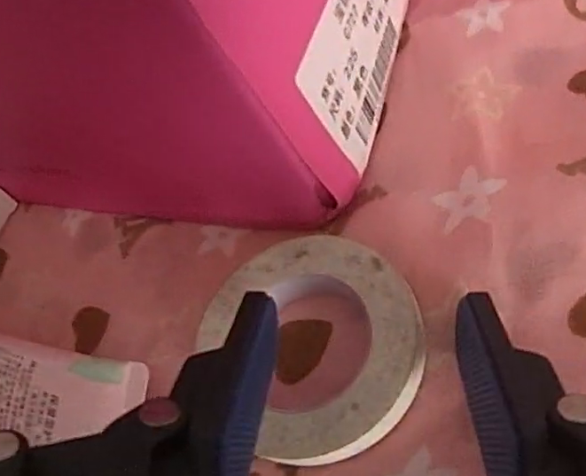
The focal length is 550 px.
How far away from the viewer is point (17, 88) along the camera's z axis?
132 mm

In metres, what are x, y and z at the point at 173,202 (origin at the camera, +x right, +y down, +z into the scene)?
(-0.038, -0.011, 0.168)

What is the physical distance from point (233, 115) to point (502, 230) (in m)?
0.071

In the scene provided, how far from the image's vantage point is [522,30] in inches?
6.25

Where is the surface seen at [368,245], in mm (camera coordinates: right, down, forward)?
(20, 2, 144)

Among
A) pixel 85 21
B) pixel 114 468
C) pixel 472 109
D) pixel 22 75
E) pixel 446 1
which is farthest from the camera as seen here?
pixel 446 1

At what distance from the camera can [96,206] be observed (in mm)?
198

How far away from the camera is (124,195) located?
0.176 m

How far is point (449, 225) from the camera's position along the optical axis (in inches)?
5.34

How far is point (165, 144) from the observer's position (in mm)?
135

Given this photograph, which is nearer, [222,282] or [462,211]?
[462,211]

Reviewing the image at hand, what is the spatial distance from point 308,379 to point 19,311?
0.126 meters

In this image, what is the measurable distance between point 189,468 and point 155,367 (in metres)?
0.083

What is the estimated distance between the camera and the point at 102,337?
169mm

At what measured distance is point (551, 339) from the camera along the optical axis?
11.0 cm

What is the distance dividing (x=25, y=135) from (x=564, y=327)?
0.163 metres

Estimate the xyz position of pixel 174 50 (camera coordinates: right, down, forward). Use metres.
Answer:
(-0.024, -0.035, 0.099)

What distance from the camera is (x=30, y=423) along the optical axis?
140 millimetres

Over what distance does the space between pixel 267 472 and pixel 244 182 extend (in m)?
0.073

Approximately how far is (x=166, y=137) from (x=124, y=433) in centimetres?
7.7

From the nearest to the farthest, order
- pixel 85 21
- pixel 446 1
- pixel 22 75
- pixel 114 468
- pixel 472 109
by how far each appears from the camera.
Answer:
pixel 114 468
pixel 85 21
pixel 22 75
pixel 472 109
pixel 446 1

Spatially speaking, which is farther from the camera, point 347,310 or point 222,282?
point 222,282

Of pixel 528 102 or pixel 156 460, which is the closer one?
pixel 156 460
